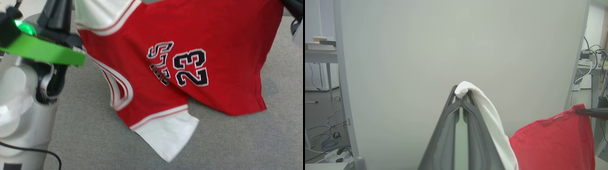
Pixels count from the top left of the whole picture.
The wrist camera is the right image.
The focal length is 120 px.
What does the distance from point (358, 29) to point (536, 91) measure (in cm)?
89.4

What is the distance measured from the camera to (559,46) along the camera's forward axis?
1.963 feet

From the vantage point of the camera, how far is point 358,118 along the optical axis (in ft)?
1.688

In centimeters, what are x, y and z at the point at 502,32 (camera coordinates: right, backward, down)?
(21.4, -53.0, -22.6)

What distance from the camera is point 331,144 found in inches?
36.81

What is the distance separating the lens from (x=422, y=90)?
1.735ft

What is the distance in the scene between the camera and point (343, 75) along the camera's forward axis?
464mm

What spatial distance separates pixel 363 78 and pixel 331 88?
2.259 m

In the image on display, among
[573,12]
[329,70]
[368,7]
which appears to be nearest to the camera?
[368,7]

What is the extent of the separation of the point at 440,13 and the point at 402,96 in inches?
15.69

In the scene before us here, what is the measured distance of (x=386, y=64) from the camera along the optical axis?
0.478 metres

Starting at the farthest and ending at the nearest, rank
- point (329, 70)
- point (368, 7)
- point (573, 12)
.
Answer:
point (329, 70) → point (573, 12) → point (368, 7)

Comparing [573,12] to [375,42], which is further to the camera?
[573,12]

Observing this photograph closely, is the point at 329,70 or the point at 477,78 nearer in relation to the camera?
the point at 477,78

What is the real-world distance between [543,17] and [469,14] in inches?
14.78

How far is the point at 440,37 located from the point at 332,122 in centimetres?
170.0

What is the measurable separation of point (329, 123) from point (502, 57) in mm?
1896

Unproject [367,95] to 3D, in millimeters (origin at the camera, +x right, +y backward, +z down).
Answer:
(-393, -497, 65)

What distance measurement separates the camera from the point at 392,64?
19.00 inches

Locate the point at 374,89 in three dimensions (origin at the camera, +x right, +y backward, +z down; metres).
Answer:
(-0.358, -0.496, 0.040)

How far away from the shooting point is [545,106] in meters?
0.676

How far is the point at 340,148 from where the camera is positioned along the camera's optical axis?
85.1cm

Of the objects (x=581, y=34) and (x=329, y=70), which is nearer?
(x=581, y=34)
